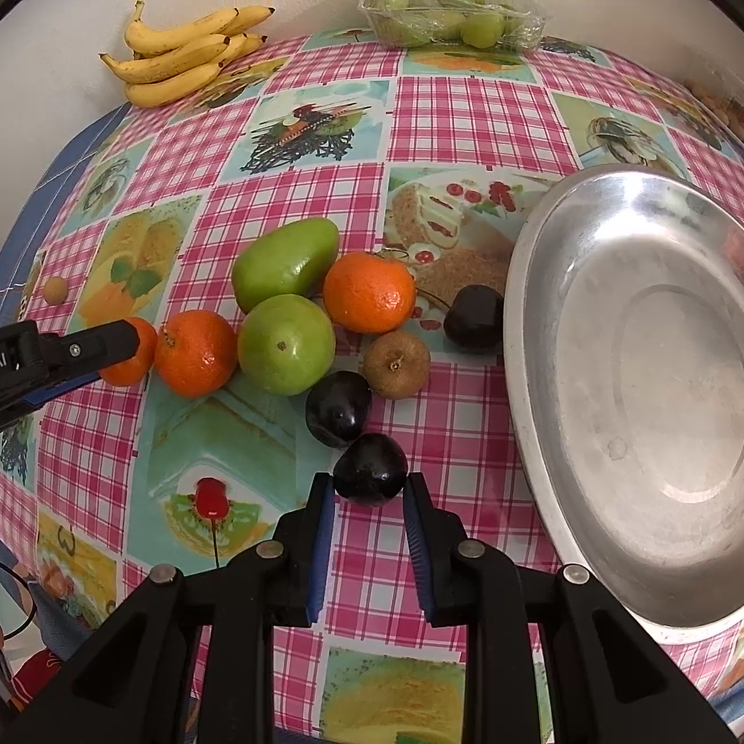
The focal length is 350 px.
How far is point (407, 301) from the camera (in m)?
0.13
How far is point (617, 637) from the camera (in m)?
0.04
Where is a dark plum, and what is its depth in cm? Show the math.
Pixel: (371, 468)
Edges: (347, 500), (397, 443)
Span in pixels = sqrt((397 - 347)^2 + (500 - 443)^2) = 76 px
True span: about 2.7 cm
Depth = focal length * true span / span in pixels = 350 * 2.7 / 76 = 12.4 cm
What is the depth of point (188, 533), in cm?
14.9
